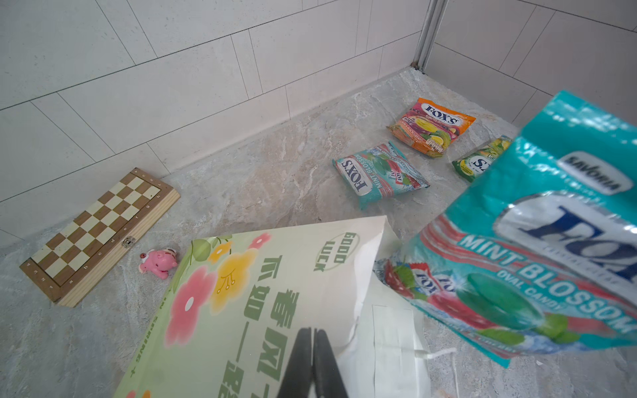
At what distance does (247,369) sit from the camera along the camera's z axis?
12.0 cm

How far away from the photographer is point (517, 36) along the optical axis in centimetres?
50.6

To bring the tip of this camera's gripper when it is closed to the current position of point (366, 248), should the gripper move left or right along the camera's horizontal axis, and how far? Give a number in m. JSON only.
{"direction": "right", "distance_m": 0.034}

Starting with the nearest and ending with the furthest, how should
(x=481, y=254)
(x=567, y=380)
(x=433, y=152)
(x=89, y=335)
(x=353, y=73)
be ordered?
1. (x=481, y=254)
2. (x=567, y=380)
3. (x=89, y=335)
4. (x=433, y=152)
5. (x=353, y=73)

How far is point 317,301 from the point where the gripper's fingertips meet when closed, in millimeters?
26

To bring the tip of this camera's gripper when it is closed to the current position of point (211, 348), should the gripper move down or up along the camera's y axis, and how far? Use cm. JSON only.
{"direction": "down", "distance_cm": 3.3}

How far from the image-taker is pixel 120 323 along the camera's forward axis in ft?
1.138

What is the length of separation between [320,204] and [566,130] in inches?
14.33

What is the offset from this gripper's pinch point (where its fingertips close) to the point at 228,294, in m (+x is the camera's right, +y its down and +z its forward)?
(-0.060, 0.008, 0.075)

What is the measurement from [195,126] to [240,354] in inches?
19.64

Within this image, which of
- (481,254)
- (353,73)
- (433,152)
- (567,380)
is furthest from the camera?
(353,73)

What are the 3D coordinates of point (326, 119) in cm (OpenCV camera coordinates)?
(4.8, -22.5, 57.7)

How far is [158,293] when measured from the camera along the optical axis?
36.8 cm

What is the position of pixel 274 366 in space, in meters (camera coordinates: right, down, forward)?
(-0.017, 0.073, 0.112)

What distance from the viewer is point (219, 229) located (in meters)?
0.424

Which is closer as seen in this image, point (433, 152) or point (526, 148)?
point (526, 148)

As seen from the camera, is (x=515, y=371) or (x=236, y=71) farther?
(x=236, y=71)

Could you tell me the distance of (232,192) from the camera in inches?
18.46

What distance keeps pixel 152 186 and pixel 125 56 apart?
210 mm

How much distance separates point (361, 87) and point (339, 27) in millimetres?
161

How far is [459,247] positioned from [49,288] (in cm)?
55.7

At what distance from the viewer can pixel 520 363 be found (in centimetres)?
28.8

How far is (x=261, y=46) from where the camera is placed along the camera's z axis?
0.462 metres

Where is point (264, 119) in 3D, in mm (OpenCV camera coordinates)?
(-114, -224, 579)

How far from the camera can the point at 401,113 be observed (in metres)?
0.567

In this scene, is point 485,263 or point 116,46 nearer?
point 485,263

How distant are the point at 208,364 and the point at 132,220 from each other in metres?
0.387
